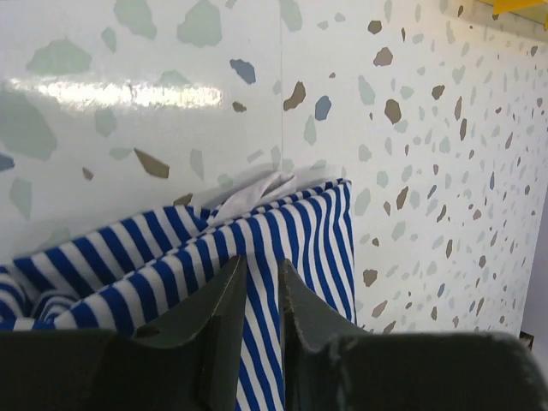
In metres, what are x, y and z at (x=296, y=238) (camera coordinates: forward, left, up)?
(0.166, -0.009, -0.015)

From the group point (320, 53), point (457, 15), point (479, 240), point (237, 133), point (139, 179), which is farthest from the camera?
point (479, 240)

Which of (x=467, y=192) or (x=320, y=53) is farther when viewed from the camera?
(x=467, y=192)

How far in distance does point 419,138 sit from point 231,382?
24.0 cm

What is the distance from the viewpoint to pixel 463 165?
32.5cm

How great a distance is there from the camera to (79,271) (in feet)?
0.416

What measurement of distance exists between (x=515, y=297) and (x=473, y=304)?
161 millimetres

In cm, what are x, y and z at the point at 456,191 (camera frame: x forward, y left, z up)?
(32.7, -17.5, 1.7)

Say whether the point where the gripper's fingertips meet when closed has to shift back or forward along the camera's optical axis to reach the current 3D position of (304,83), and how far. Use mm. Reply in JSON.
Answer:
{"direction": "forward", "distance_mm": 41}

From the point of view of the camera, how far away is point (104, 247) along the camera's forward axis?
13.3cm

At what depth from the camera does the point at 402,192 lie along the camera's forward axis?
0.886ft

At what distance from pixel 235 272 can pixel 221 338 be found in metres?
0.047

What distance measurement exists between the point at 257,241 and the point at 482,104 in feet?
0.972

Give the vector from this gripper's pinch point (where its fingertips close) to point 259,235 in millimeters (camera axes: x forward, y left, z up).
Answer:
(3, 1, 12)

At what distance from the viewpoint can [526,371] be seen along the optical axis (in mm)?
32

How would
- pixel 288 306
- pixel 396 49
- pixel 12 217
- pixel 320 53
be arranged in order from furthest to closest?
pixel 396 49 > pixel 320 53 > pixel 12 217 > pixel 288 306

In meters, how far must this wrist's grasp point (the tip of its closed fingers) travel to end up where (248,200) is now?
0.033

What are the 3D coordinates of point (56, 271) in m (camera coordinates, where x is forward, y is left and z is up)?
(0.122, 0.083, -0.023)

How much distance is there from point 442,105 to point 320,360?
0.297m

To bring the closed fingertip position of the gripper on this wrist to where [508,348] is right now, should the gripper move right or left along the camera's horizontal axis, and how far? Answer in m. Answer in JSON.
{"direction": "right", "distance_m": 0.031}

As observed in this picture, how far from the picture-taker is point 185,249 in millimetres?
128

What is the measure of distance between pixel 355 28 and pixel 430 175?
0.147 meters

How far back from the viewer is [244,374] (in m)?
0.154

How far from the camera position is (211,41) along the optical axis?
0.152 metres

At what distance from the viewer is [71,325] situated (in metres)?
0.095

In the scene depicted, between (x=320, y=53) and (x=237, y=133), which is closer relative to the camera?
(x=237, y=133)

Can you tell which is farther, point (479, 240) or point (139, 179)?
point (479, 240)
